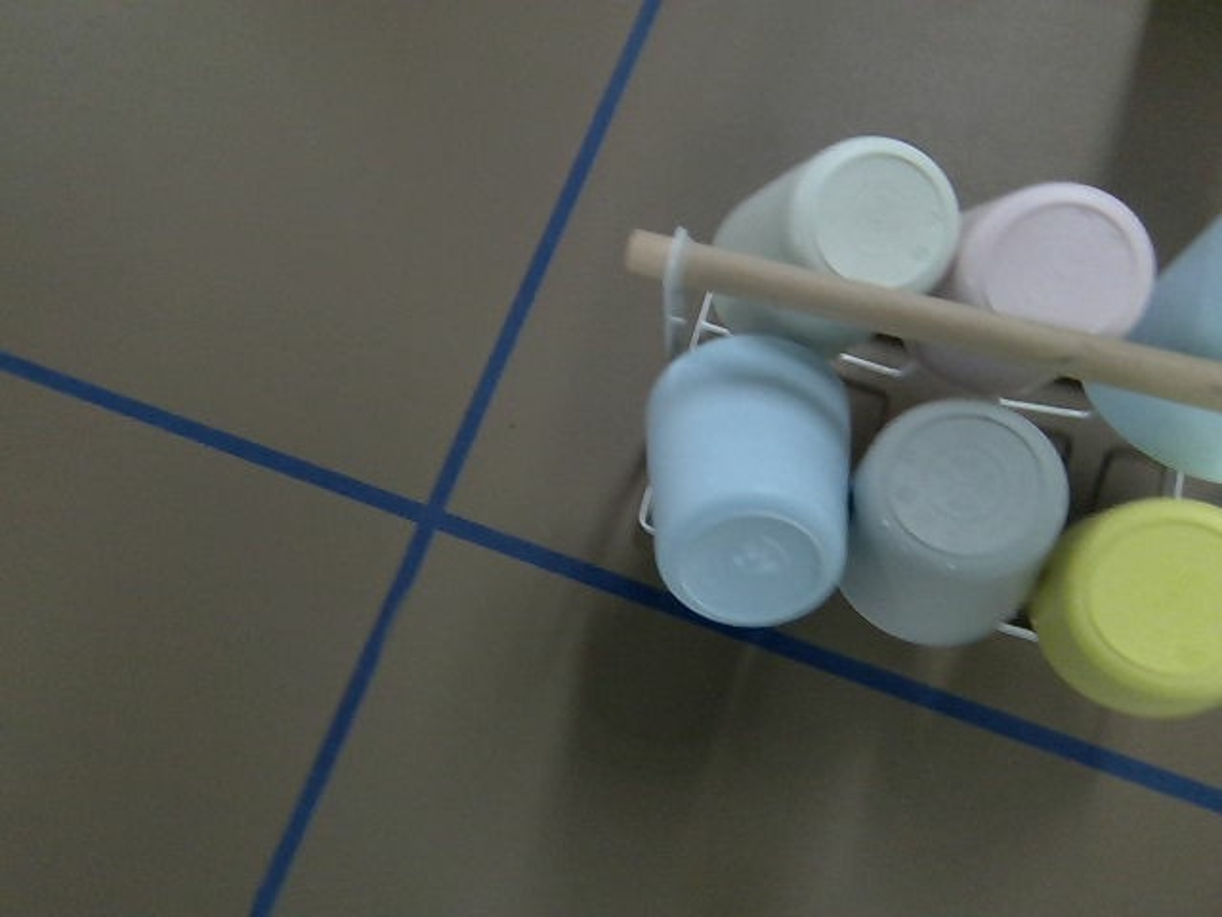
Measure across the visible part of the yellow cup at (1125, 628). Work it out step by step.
Real size ≈ 6.2 cm
Endpoints: (1125, 505), (1125, 711)
Size in pixels = 711 − 505 = 206 px
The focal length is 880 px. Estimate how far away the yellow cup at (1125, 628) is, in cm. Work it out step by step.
Depth = focal length × real size ÷ size in pixels = 880 × 6.2 ÷ 206 = 26.5 cm
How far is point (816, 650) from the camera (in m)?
0.404
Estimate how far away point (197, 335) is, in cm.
47.0
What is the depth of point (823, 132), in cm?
46.2
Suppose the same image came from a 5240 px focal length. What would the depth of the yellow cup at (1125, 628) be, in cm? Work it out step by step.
Depth = focal length × real size ÷ size in pixels = 5240 × 6.2 ÷ 206 = 157.7 cm
